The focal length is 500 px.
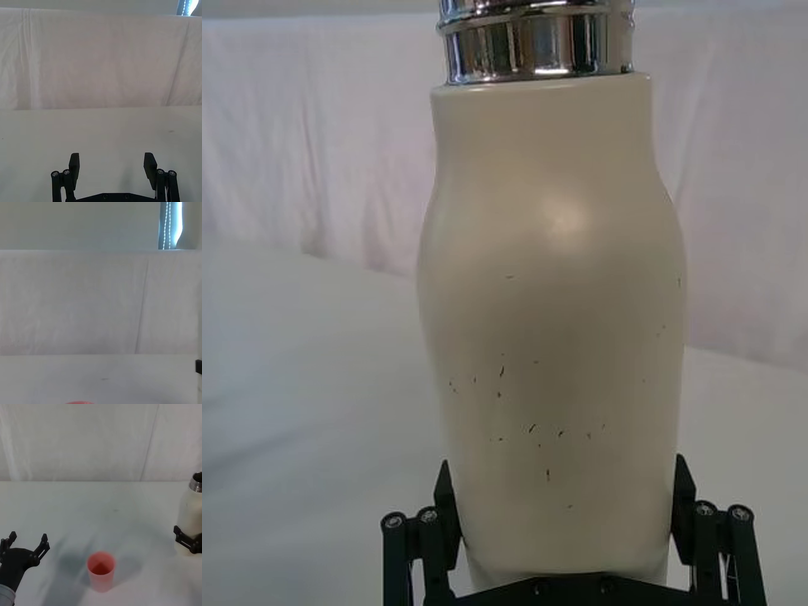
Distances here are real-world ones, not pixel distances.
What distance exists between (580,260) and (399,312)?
0.490 metres

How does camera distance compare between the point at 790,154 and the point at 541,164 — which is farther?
the point at 790,154

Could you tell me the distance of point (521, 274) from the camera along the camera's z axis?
0.100 m

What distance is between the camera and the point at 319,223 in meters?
0.767

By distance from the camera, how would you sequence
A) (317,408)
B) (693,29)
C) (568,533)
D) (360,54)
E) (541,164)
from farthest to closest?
(360,54) → (693,29) → (317,408) → (568,533) → (541,164)

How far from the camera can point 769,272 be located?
18.34 inches

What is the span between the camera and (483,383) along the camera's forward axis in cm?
11.4

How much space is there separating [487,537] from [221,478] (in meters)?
0.265

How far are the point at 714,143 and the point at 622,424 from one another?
418 mm

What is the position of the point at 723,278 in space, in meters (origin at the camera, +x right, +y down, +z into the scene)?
(0.223, -0.025, 0.490)

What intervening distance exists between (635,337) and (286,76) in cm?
74.5

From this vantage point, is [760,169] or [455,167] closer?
[455,167]

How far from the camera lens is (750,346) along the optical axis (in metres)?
0.500

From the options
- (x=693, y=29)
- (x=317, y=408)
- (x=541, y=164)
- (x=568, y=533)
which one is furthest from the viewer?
(x=693, y=29)

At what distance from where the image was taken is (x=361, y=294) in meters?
0.618

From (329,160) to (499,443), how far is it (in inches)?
26.82

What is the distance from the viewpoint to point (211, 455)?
349 millimetres

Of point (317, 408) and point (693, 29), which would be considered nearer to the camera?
point (317, 408)

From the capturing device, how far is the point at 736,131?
0.441 meters

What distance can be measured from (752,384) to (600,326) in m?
0.387

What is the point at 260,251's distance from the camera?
775 millimetres

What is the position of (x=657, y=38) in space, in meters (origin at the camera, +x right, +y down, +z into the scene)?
(0.142, -0.245, 0.452)

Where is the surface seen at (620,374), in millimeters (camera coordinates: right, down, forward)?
(26, 16, 109)
